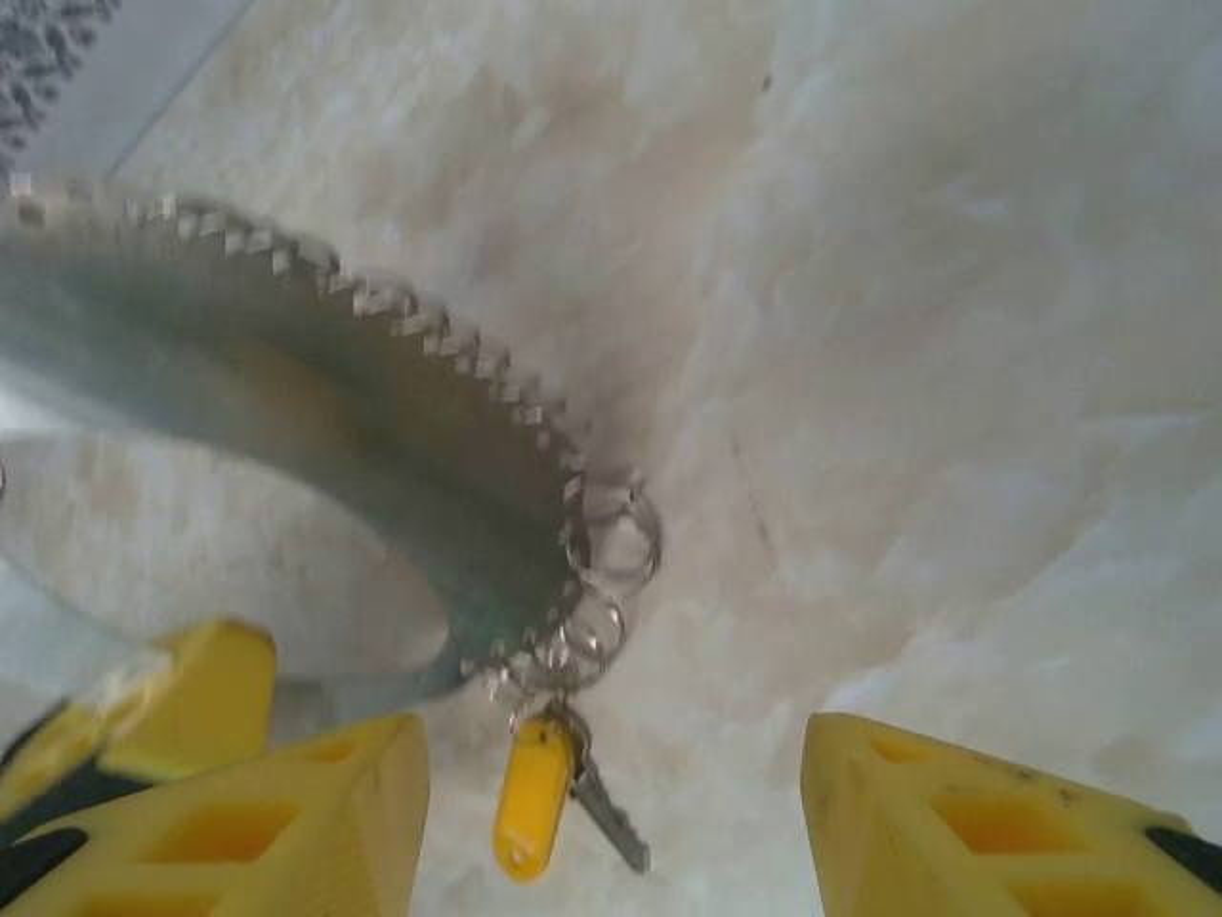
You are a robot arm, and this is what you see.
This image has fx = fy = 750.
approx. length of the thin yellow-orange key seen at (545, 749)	46 millimetres
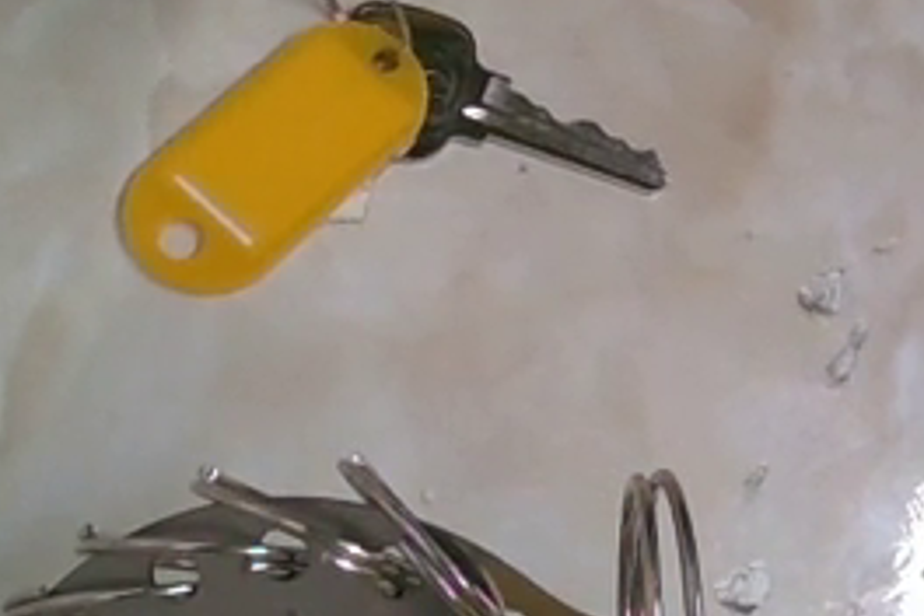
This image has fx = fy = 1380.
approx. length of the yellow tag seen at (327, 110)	50 millimetres
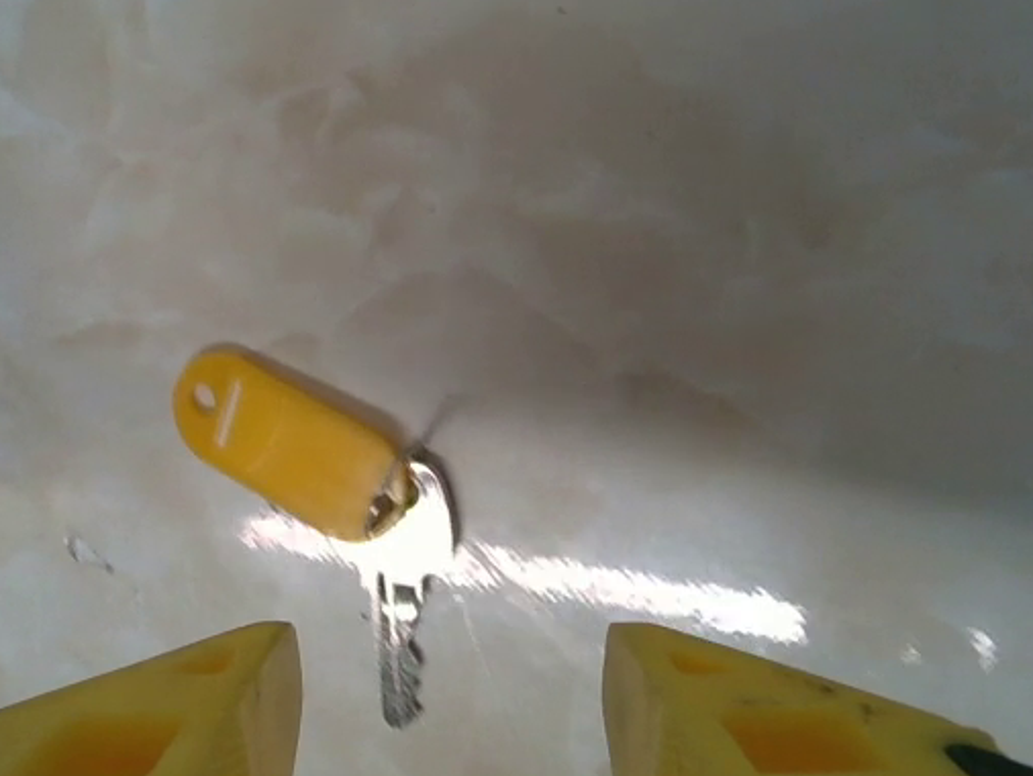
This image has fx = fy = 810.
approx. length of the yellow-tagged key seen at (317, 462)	49 millimetres
